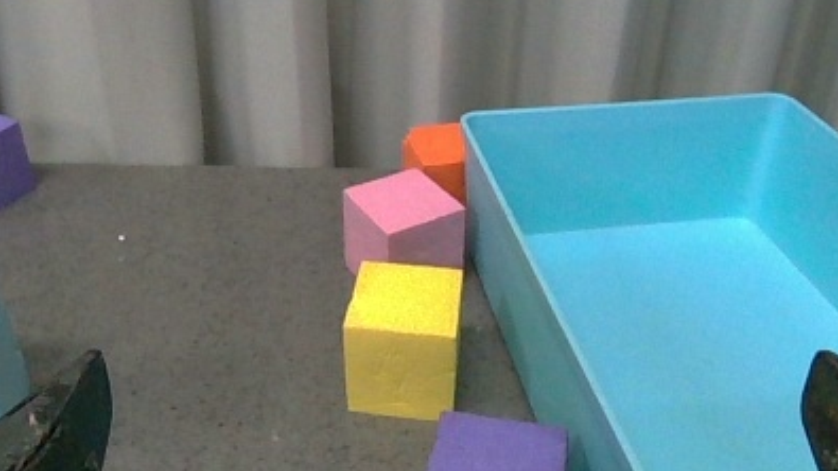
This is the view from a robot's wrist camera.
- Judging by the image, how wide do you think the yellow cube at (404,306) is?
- 58 mm
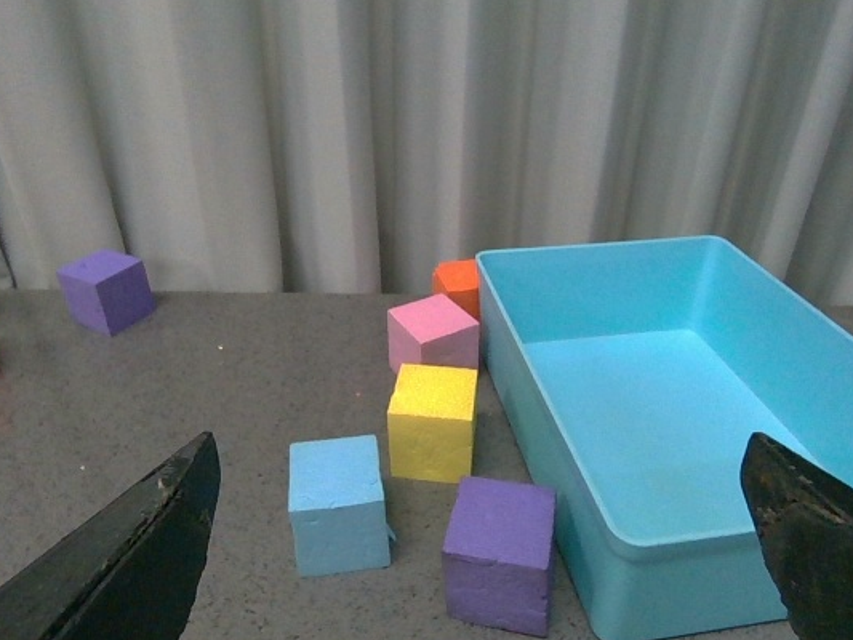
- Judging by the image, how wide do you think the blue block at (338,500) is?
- 55 mm
